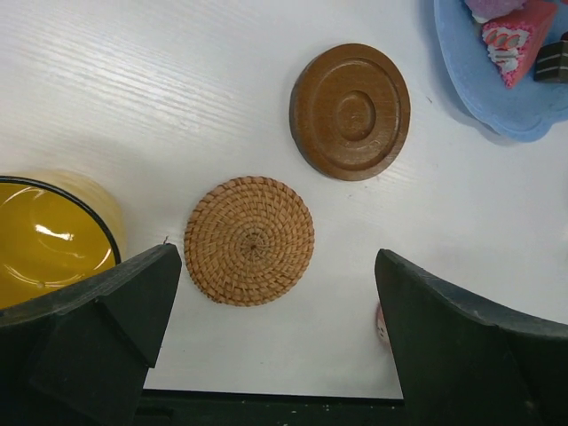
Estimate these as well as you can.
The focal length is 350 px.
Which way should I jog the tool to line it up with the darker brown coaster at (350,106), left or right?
Right
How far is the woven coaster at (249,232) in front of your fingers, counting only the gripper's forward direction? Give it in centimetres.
Approximately 8.0 cm
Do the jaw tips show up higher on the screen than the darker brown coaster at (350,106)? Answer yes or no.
No
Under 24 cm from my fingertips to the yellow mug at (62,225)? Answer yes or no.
Yes
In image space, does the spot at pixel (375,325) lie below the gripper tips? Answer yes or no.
Yes
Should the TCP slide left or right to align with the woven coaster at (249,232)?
Left
